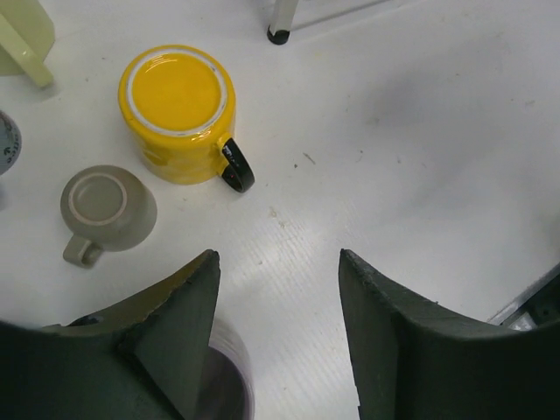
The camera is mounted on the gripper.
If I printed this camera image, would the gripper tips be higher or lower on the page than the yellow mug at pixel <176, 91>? lower
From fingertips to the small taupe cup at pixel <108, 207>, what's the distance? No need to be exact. ~162 mm
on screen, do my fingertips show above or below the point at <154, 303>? above
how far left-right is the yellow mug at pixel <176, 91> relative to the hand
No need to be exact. left 77 mm
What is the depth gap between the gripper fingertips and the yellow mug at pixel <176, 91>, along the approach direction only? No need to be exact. ~141 mm
